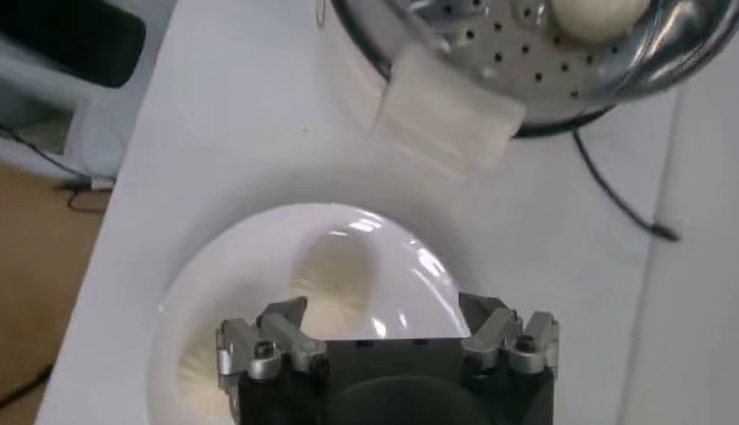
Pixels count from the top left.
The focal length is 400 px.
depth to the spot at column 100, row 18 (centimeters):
80
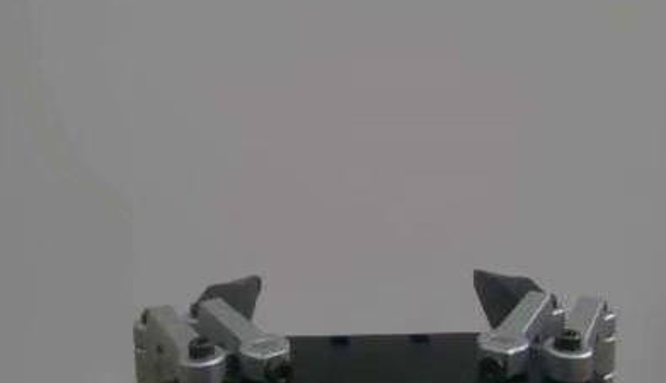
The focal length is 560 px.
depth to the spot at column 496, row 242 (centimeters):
61
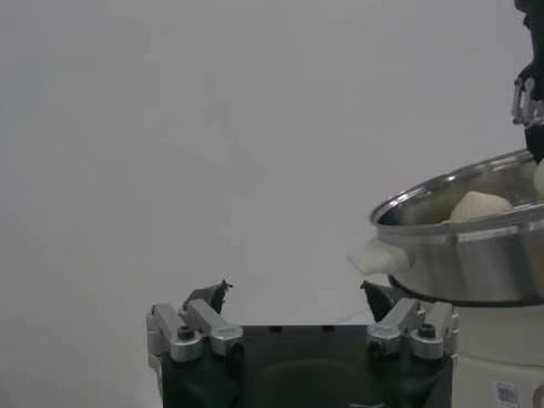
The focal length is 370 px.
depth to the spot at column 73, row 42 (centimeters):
60
